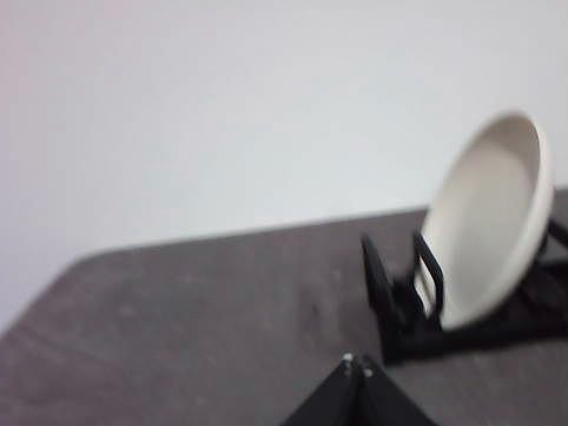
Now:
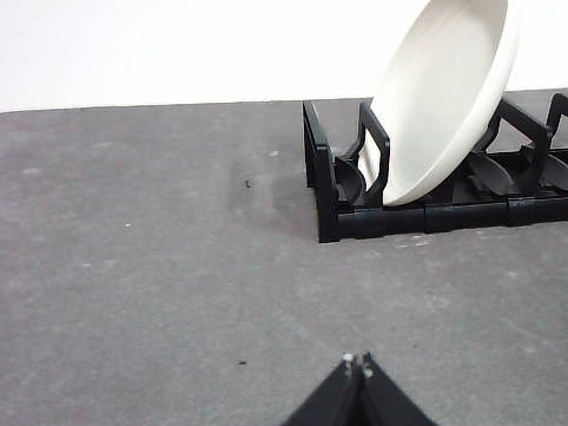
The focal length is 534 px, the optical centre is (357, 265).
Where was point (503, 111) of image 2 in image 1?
[551, 229]
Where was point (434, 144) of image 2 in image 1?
[484, 268]
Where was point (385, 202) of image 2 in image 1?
[444, 326]
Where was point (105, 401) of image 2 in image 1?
out of view
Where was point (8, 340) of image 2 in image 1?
out of view
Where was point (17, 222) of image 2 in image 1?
[117, 362]
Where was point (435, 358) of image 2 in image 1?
out of view
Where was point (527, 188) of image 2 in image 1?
out of view
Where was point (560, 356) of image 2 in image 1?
out of view
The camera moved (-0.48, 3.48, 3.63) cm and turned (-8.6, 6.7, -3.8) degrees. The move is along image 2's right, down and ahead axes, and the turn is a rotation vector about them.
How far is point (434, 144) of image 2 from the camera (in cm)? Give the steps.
In image 1: (484, 268)
Lens distortion: small
Without the rotation = (484, 268) rotated by (8.6, -6.7, 3.8) degrees = (423, 194)
Parallax in y = 194 - 144 = 50 px
Pixels from centre = 194 - 265 = -71 px
Depth = (focal length * move down - pixels from centre * move ahead) / parallax = (534 * 3.48 - (-71) * 3.63) / 50 = (1858.32 - (-257.73)) / 50 = 2116.05 / 50 = 42.3 cm
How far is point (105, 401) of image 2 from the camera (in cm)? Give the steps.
In image 1: out of view, so can't triangulate
Estimated depth ≈ 28.1 cm
